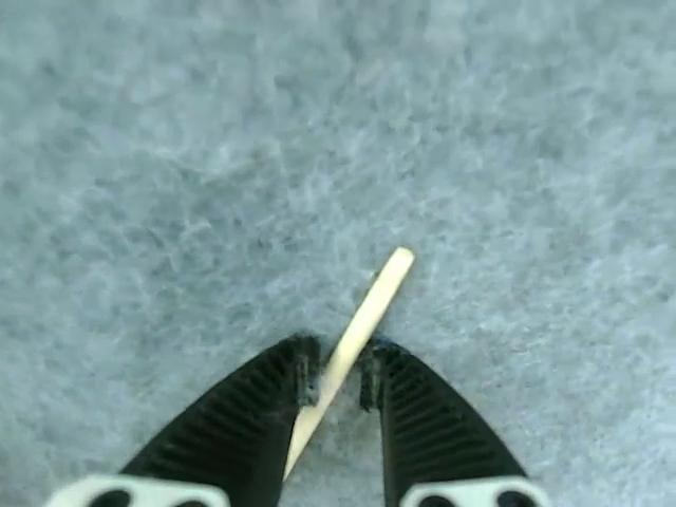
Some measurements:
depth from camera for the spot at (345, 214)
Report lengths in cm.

9.6 cm

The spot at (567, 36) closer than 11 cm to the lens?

Yes

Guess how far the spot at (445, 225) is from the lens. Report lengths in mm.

99 mm

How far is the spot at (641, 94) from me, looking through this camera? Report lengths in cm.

8.6 cm

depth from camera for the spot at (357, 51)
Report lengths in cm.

7.9 cm

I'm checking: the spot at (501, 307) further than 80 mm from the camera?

Yes

